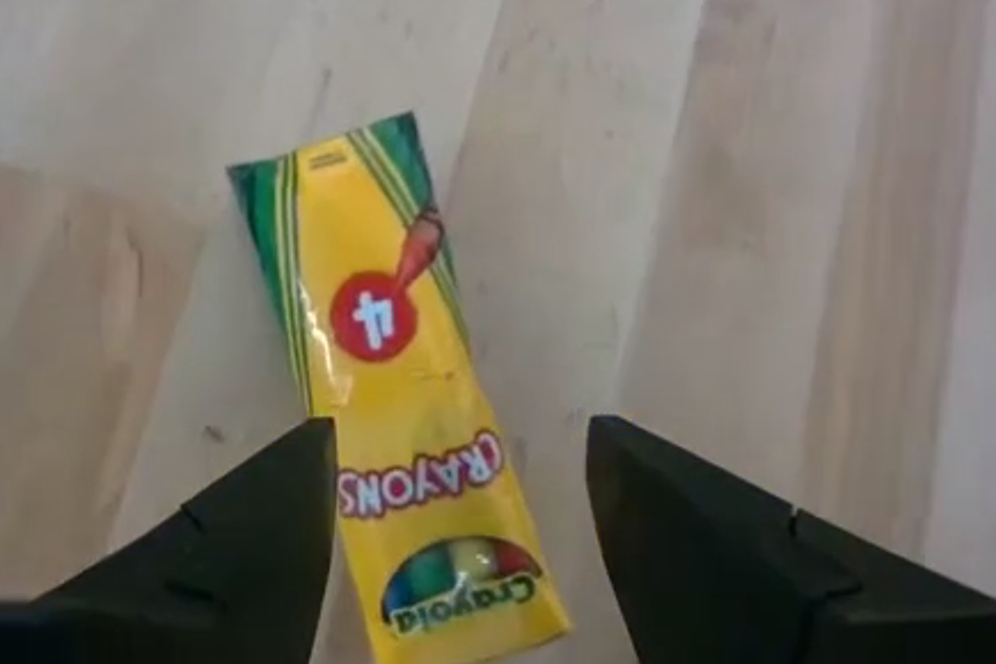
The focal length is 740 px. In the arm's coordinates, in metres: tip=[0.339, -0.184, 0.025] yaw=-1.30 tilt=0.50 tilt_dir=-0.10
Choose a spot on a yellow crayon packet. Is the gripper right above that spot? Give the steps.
Yellow crayon packet: at (404, 408)
Spot straight below the gripper: (444, 438)
Offset right in the picture ≈ -0.007 m
Offset up in the picture ≈ 0.005 m
Picture right, in the arm's axes = (cos(yaw), sin(yaw)) = (cos(-1.30), sin(-1.30)) = (0.267, -0.964)
Picture up, in the arm's axes = (-sin(yaw), cos(yaw)) = (0.964, 0.267)
Move = offset right * picture right + offset up * picture up = -0.007 * (0.267, -0.964) + 0.005 * (0.964, 0.267) = (0.003, 0.008) m
Target = tip + move = (0.339, -0.184) + (0.003, 0.008) = (0.342, -0.176) m
Distance to move = sqrt(0.003^2 + 0.008^2) = 0.009 m
Lined up (within 0.02 m)? 0.009 < 0.02, so yes
